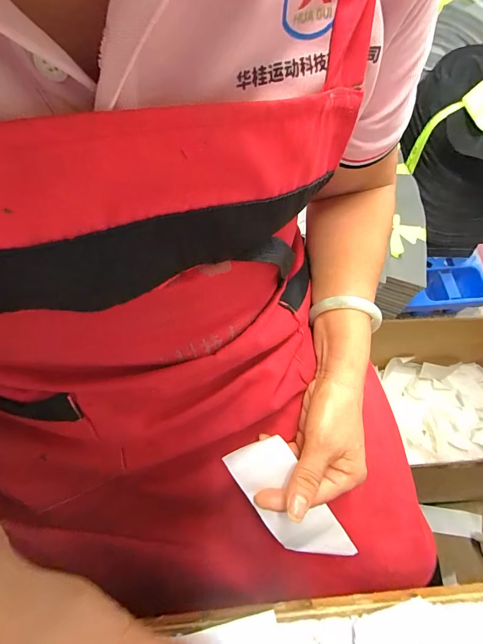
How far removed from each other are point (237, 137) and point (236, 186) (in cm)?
2.4

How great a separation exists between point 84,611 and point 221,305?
19.3cm

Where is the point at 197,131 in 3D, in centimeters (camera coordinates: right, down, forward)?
(-2.0, -8.8, 15.1)

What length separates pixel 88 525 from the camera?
0.33m

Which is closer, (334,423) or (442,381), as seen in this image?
(334,423)

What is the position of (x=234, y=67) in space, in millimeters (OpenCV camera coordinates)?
(-3, -118, 151)

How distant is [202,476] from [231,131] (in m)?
0.30

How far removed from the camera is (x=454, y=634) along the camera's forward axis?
224 millimetres

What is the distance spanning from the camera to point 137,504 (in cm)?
33.3

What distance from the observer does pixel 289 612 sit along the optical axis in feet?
0.79

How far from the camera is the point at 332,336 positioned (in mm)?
308

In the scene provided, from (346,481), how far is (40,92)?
305 mm

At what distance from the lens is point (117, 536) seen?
340 mm

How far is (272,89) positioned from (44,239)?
133 mm

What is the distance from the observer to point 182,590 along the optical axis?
350 mm

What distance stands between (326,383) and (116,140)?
0.759 ft

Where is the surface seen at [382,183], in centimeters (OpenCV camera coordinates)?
(14.0, -13.7, 32.4)

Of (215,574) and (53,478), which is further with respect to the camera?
(215,574)

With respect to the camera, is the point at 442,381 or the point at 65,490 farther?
the point at 442,381

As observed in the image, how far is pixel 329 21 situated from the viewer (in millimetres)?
160

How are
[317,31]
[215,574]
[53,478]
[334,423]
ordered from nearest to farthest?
[317,31]
[334,423]
[53,478]
[215,574]

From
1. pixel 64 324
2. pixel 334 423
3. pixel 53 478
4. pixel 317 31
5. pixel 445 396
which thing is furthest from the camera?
pixel 445 396

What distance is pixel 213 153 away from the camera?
0.16 meters
